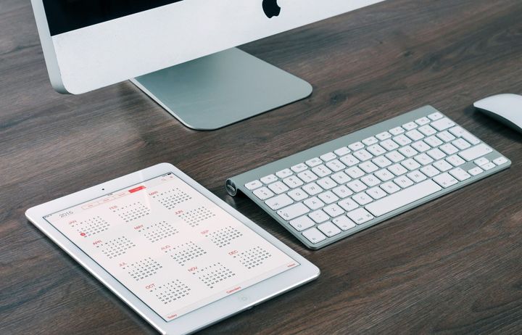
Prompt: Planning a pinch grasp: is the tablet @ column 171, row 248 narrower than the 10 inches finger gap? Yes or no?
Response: Yes

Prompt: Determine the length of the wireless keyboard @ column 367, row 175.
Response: About 10.9 inches

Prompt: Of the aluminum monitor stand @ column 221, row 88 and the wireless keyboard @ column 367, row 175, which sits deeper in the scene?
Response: The aluminum monitor stand

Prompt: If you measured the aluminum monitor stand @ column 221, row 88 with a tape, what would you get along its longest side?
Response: About 8.4 inches

